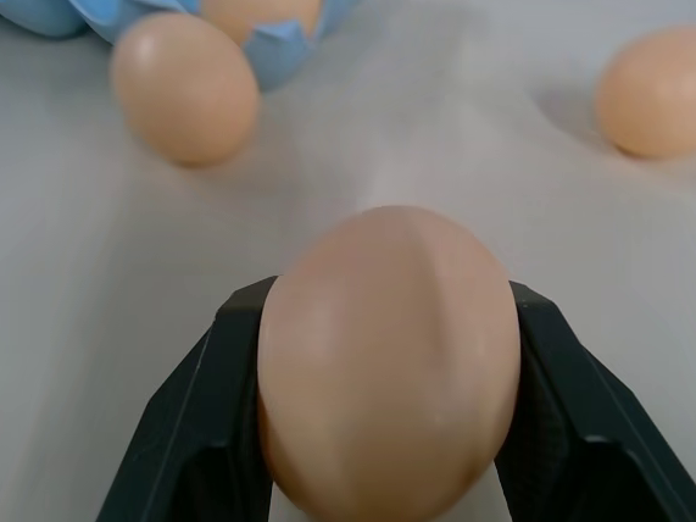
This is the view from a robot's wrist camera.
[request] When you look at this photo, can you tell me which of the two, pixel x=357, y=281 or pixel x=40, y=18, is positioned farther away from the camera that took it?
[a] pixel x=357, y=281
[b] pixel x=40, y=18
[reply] b
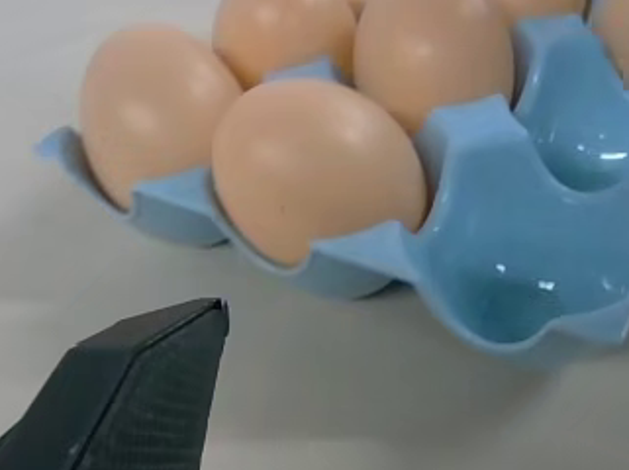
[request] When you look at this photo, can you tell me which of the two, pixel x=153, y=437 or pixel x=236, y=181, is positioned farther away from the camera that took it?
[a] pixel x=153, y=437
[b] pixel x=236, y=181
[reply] b
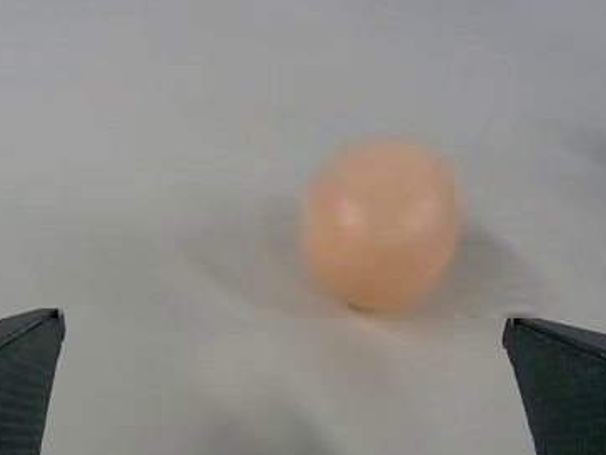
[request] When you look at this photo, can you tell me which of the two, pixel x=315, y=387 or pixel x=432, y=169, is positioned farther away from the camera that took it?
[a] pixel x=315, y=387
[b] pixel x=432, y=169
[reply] b
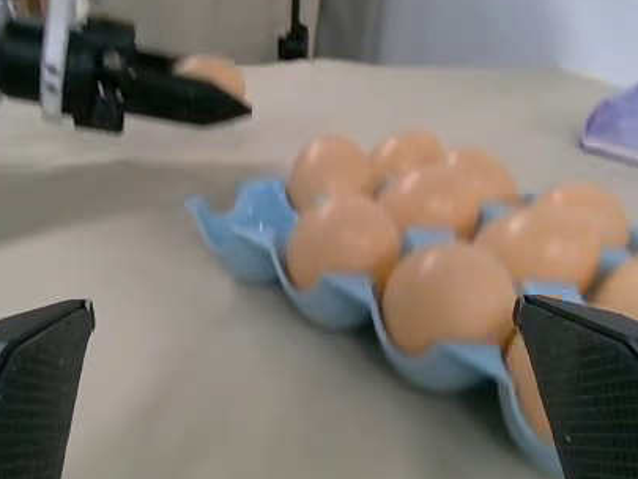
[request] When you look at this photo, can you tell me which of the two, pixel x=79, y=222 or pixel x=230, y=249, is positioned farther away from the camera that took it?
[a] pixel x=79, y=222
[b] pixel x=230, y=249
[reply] a
